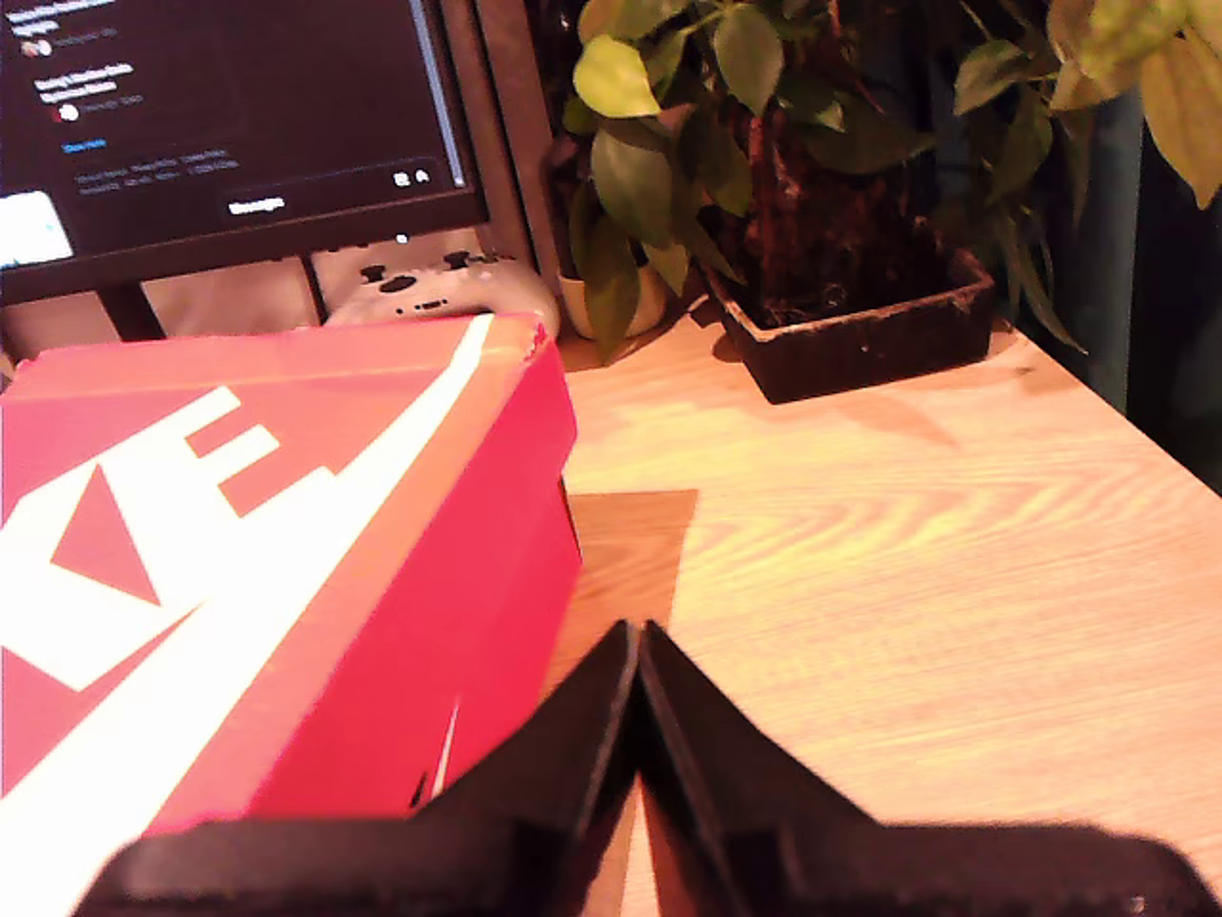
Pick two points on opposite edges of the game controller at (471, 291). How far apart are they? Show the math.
Real span ≈ 13.0 cm
Edges: (361, 286), (552, 296)
Apparent span = √((552 − 361)² + (296 − 286)²) = 191 px
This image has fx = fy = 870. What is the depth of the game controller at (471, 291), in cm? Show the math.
Distance = focal length × real span / apparent span = 870 × 13.0 / 191 = 59.2 cm
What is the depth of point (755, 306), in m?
0.486
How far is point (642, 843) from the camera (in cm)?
25.1
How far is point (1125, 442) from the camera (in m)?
0.363
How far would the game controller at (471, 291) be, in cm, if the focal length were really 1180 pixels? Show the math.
Distance = focal length × real span / apparent span = 1180 × 13.0 / 191 = 80.3 cm
